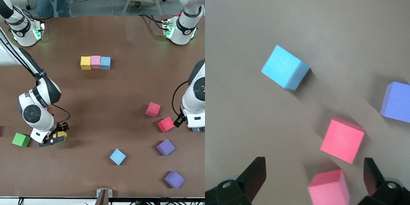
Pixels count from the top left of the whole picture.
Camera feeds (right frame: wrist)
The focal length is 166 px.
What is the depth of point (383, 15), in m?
0.333
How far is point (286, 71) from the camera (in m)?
0.313
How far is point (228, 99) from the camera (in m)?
0.403
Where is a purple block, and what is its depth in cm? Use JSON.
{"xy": [406, 103], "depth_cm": 26.9}
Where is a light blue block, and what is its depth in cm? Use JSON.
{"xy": [285, 67], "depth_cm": 31.3}
